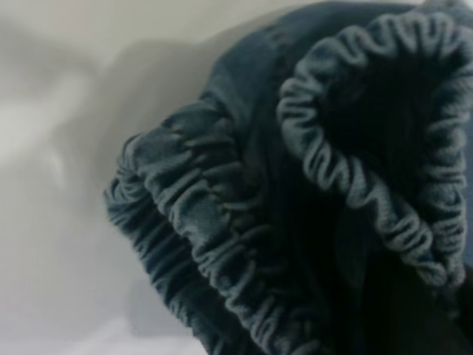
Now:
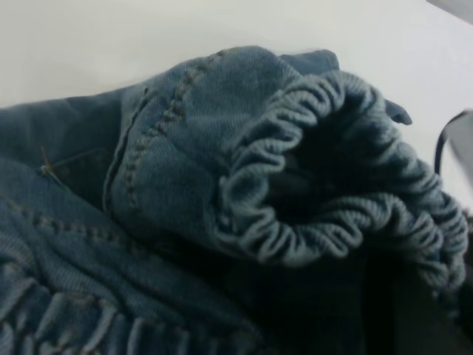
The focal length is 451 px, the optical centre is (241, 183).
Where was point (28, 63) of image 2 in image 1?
out of view
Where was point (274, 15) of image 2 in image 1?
out of view
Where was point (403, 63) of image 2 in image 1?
out of view
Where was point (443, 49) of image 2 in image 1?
out of view
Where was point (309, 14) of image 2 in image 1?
out of view
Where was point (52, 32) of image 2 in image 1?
out of view
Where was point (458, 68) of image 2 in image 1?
out of view
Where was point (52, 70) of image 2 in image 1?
out of view
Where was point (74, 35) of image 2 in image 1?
out of view
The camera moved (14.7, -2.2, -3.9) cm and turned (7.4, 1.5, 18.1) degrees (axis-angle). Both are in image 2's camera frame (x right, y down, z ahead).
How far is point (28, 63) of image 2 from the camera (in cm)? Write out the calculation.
Same point in image 1: out of view, so can't triangulate
Depth by eye ≈ 28.5 cm
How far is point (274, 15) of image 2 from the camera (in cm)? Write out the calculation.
Same point in image 1: out of view, so can't triangulate
Depth by eye ≈ 44.0 cm
